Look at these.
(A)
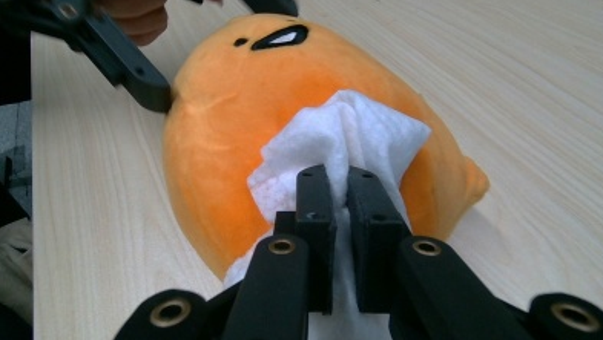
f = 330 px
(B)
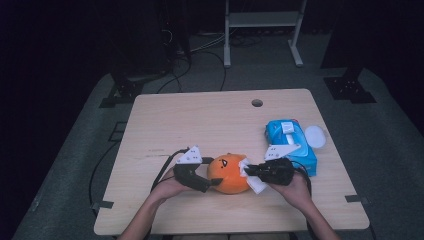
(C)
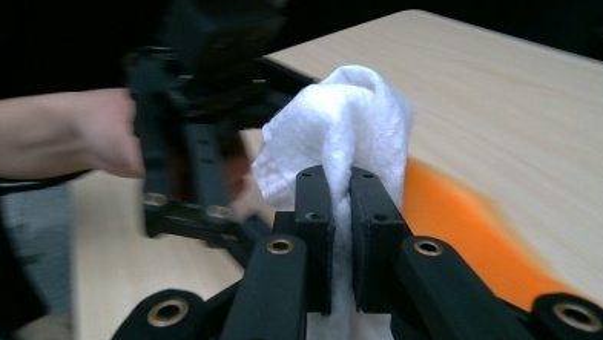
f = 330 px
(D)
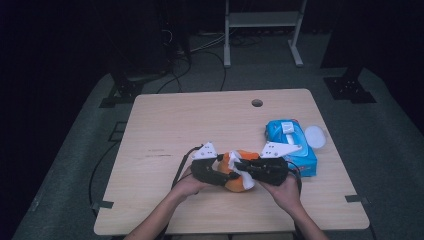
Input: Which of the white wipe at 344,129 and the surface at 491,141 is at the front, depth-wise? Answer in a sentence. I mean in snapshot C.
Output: The white wipe at 344,129 sits closer.
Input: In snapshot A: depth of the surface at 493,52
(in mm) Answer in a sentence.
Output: That's 274 mm.
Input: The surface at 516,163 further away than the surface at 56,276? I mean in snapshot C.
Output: Nope
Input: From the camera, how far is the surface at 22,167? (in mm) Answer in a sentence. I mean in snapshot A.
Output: The surface at 22,167 sits about 1179 mm away.
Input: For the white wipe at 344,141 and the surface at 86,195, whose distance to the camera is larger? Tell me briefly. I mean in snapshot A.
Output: Looks like the surface at 86,195.
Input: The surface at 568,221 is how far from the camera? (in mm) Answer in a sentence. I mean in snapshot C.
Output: The camera is 245 mm from the surface at 568,221.
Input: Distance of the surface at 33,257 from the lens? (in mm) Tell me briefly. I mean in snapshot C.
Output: Roughly 1119 mm.
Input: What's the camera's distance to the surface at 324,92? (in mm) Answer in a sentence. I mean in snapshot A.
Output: I'd say 128 mm.
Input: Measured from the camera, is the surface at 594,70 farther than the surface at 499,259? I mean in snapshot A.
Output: Yep
